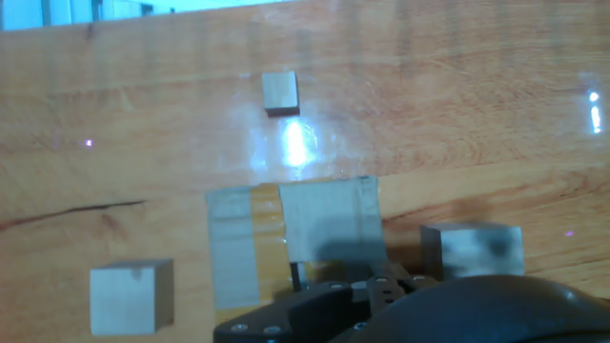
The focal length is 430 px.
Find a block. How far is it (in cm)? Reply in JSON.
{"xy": [132, 284], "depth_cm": 32.9}
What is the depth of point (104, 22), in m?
0.387
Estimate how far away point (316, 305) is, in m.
0.128
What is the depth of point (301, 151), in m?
0.383
